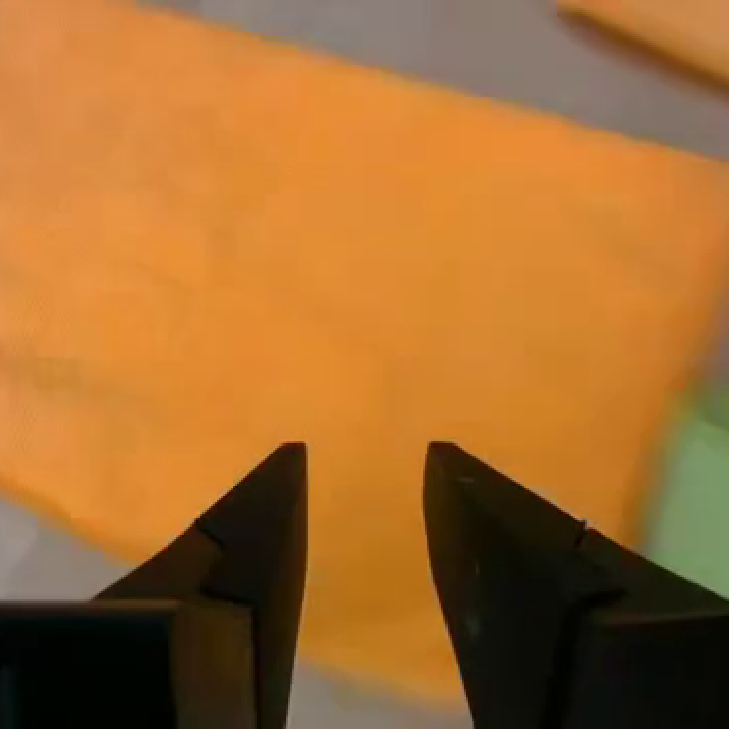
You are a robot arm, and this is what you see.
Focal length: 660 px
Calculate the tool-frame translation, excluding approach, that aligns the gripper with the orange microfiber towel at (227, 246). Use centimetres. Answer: 4 centimetres to the left / 2 centimetres up
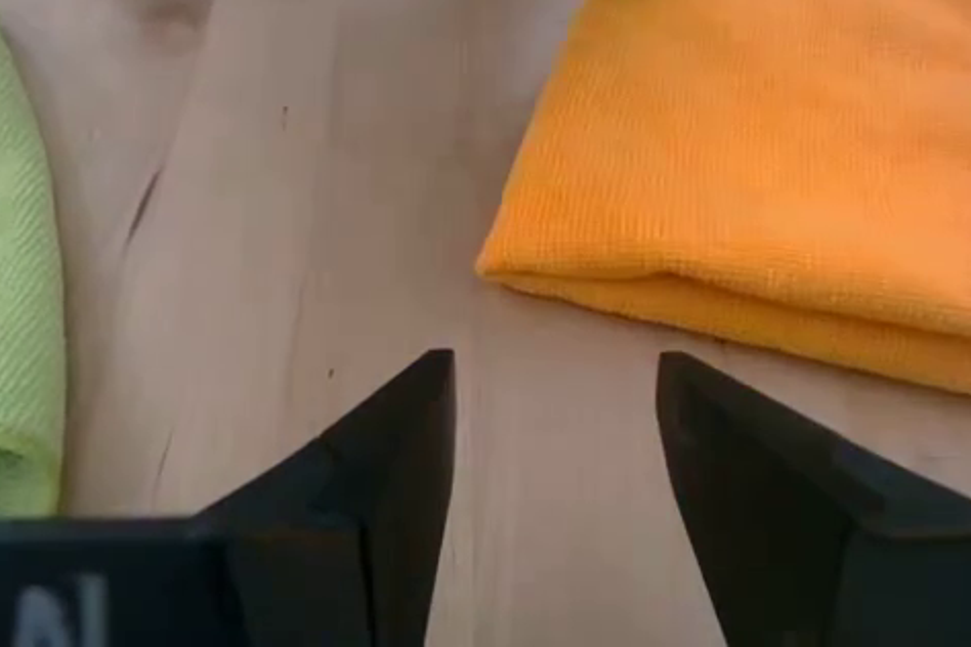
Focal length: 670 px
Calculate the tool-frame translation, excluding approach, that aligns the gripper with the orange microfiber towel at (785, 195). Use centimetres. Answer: 7 centimetres to the right / 1 centimetre up
